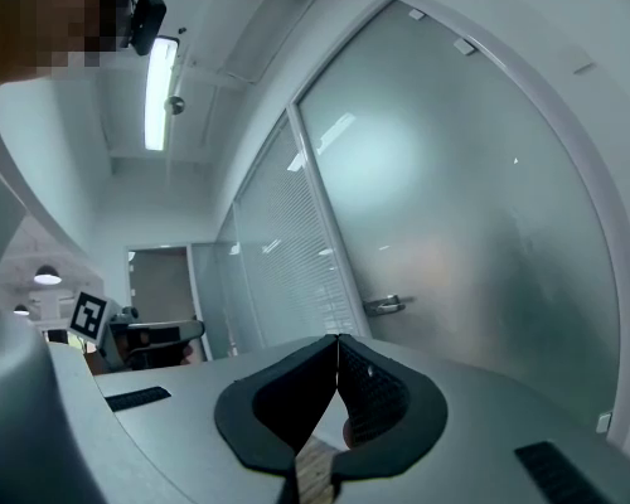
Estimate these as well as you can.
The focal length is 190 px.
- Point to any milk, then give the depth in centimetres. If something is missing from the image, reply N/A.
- N/A
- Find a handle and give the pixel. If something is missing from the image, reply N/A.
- column 387, row 303
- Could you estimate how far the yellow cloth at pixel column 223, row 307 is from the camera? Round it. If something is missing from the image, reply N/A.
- N/A
